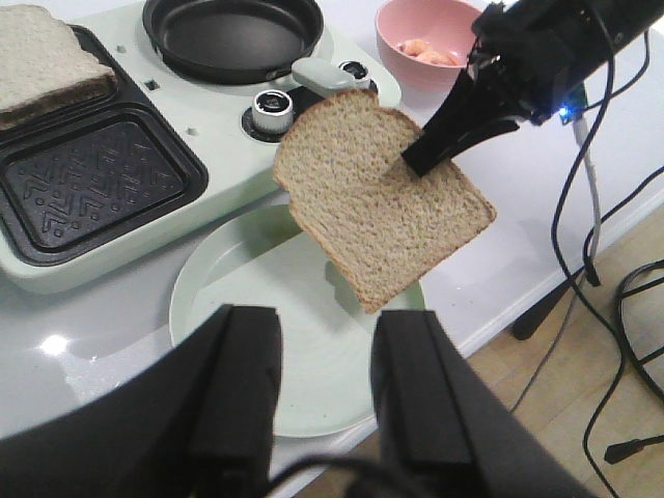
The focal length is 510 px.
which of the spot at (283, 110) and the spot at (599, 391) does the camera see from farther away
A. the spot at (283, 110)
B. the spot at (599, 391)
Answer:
B
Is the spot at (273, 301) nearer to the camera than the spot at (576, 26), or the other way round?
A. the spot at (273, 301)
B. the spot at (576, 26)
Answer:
B
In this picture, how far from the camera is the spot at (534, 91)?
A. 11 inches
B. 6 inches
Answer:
A
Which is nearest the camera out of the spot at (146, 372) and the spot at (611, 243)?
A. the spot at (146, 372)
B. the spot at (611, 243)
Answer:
A
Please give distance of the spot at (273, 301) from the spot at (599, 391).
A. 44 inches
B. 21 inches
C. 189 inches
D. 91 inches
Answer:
A
